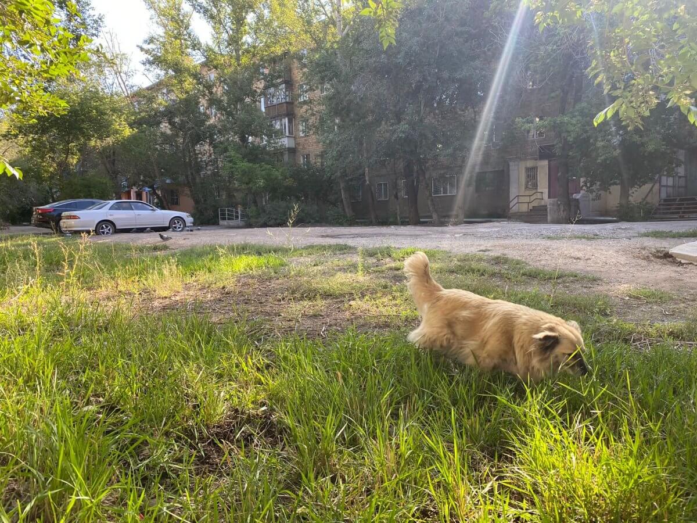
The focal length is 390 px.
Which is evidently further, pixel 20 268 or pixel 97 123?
pixel 97 123

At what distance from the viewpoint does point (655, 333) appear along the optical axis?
9.45ft

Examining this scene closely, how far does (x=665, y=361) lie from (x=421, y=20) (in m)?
19.6

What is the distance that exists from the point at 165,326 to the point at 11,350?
2.76 ft

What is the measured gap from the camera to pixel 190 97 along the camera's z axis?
2817 cm

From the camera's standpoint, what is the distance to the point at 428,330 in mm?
2391

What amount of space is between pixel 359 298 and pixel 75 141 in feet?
77.1

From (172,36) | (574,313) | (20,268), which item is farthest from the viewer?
(172,36)

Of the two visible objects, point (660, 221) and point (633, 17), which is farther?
point (660, 221)

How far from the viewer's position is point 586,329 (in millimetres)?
2957

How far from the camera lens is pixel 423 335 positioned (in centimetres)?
240

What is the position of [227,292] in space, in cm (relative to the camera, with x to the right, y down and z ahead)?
(-134, 34, 432)

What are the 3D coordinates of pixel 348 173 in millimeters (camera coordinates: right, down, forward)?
(18, -5549, 24703)

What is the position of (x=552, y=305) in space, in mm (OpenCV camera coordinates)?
(1898, 408, 3643)

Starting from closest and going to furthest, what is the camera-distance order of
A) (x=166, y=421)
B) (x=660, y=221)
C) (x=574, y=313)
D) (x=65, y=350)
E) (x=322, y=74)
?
(x=166, y=421), (x=65, y=350), (x=574, y=313), (x=660, y=221), (x=322, y=74)

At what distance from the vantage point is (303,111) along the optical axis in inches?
1187

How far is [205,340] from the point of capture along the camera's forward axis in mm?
2613

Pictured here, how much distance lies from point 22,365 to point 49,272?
4013mm

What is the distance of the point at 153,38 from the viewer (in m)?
27.8

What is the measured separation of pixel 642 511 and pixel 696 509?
182 millimetres

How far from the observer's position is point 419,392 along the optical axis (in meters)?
1.94

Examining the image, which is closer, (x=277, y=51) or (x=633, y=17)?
(x=633, y=17)

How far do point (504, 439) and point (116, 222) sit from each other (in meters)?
17.7
